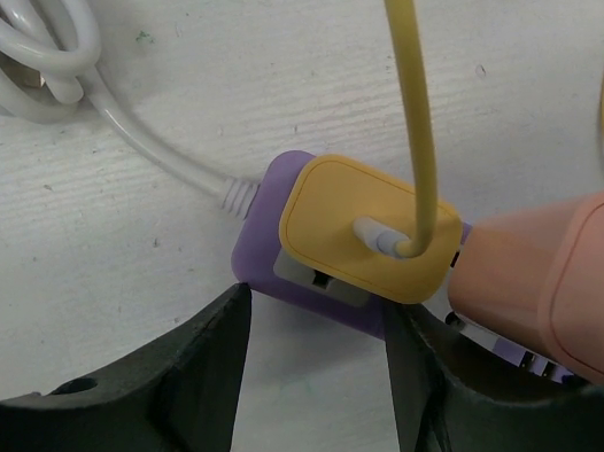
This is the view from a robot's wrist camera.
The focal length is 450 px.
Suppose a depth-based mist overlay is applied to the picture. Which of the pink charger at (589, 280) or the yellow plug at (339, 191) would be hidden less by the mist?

the pink charger

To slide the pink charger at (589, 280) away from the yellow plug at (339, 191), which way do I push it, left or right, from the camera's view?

right

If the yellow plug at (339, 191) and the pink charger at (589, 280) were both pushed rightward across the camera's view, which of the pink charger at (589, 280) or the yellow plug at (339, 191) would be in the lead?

the pink charger

